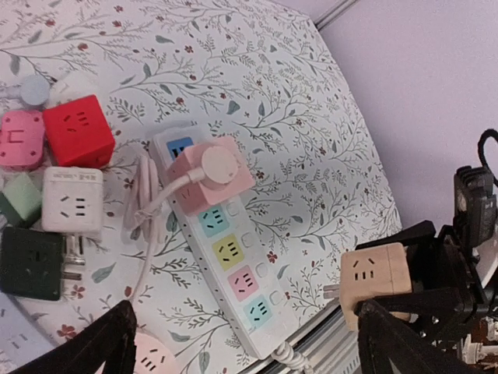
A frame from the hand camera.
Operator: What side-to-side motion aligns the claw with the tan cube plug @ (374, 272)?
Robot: right by 10.1 centimetres
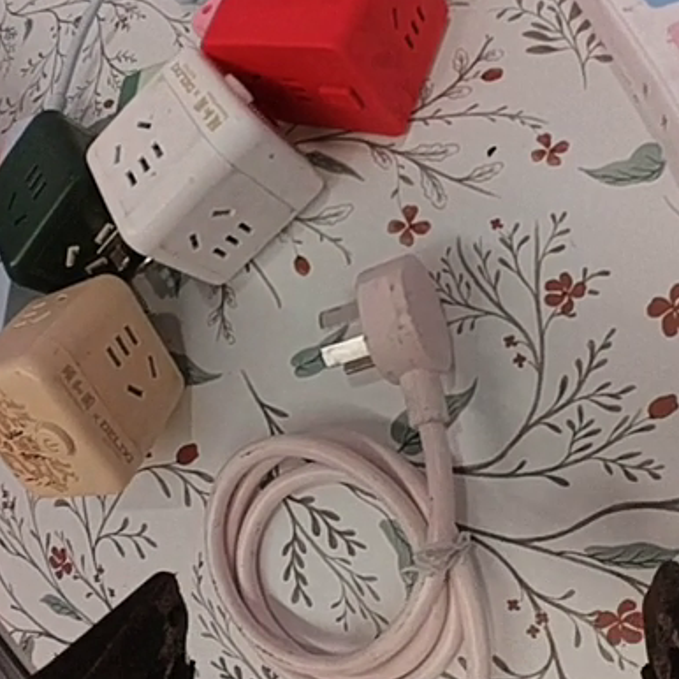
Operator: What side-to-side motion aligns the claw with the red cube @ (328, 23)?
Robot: left by 2.4 centimetres
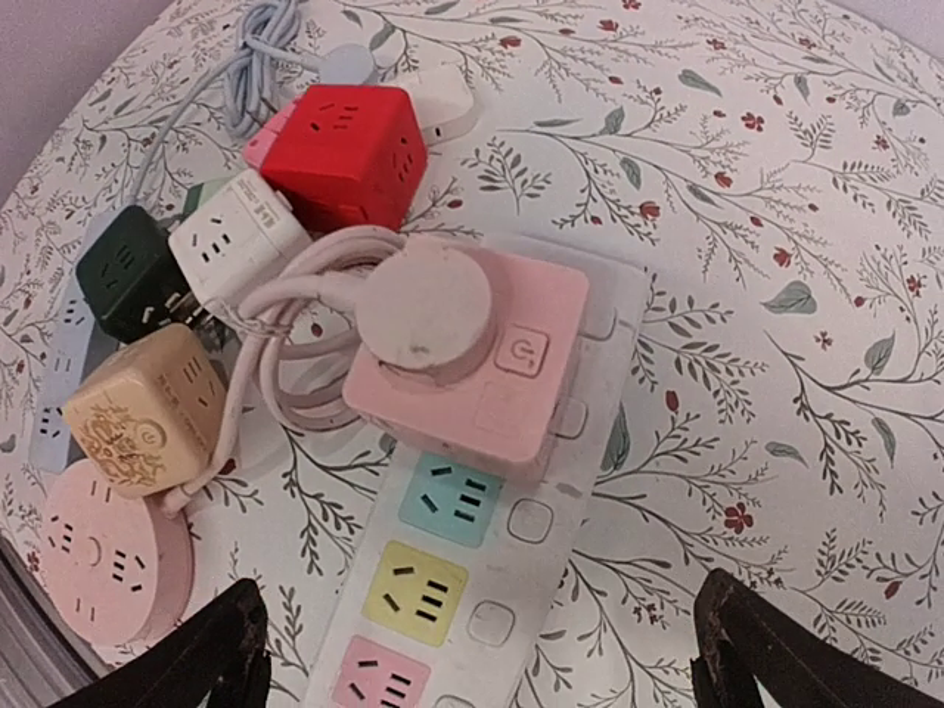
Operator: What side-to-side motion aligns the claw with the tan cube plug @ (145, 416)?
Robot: left by 13.4 centimetres
